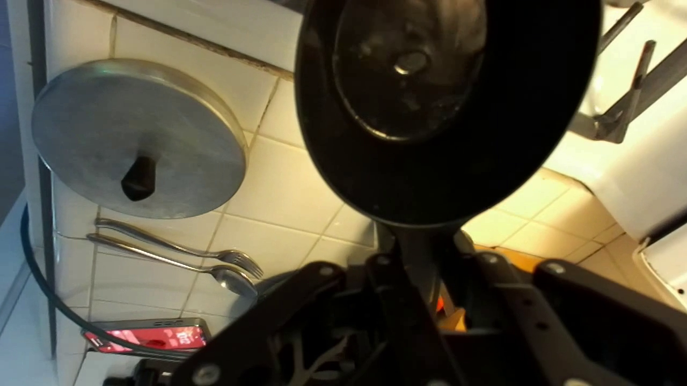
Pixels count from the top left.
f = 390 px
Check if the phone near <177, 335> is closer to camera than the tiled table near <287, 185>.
nope

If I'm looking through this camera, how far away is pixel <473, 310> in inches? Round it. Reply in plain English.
Depth: 5 inches.

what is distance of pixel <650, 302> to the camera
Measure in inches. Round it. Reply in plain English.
4 inches, roughly.

